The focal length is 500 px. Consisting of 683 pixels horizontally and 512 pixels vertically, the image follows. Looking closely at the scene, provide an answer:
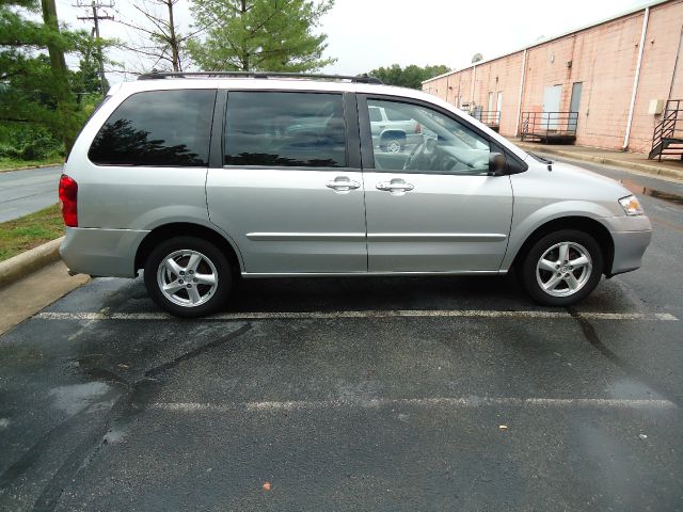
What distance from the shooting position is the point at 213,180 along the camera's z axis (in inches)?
153

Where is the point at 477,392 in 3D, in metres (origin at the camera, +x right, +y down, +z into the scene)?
(0.86, 0.86, 3.13)

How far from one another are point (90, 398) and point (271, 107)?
2476 millimetres

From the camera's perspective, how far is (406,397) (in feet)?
10.1

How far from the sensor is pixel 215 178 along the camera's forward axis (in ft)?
12.8

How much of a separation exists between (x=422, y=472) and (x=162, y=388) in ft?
5.63

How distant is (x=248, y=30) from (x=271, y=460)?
45.3ft

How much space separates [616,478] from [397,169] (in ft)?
8.52

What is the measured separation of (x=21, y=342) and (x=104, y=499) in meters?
2.11

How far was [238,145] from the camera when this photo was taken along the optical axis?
3.96 m

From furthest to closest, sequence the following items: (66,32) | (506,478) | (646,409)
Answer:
1. (66,32)
2. (646,409)
3. (506,478)

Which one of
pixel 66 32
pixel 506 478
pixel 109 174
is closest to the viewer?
pixel 506 478

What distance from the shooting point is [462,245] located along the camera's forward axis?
4.20 m

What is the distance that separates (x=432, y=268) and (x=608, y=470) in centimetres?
214

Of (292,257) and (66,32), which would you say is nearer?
(292,257)

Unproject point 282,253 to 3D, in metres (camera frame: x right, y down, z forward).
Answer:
(-0.49, -0.02, 4.11)

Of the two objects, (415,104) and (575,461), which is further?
(415,104)

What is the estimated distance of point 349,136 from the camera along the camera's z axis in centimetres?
403

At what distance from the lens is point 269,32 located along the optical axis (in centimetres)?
1482

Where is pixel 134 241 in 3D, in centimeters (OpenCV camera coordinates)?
(-165, -12, 398)

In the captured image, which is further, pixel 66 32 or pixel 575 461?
pixel 66 32

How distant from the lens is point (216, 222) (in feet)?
13.0

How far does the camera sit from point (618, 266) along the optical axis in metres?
4.33
